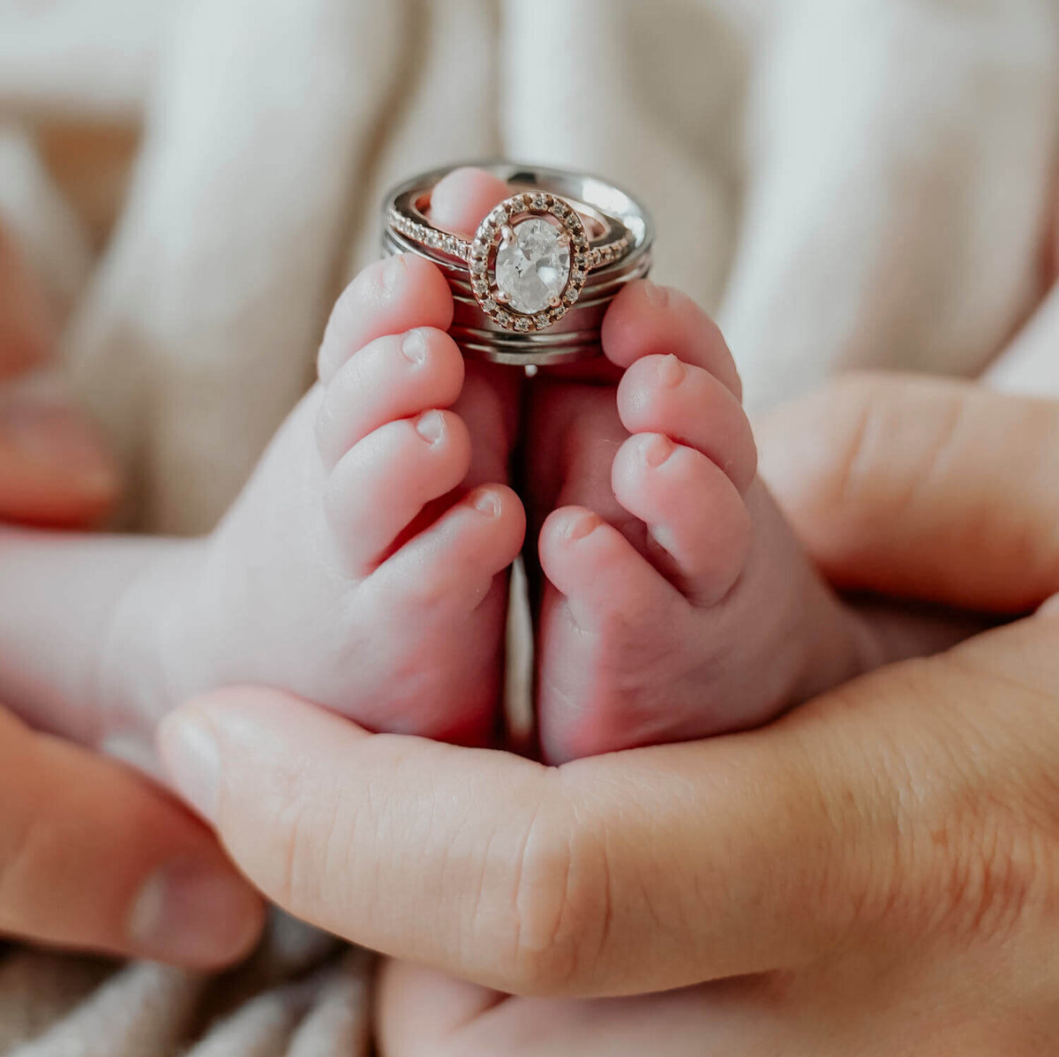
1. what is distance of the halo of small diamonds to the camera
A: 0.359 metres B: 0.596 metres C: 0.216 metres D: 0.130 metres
D
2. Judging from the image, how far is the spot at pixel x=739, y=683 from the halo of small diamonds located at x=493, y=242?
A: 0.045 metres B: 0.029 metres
A
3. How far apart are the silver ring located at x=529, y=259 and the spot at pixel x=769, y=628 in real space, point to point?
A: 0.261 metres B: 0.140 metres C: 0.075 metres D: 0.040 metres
D
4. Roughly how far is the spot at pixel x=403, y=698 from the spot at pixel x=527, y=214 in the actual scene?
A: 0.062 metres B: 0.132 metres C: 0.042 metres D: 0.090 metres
C
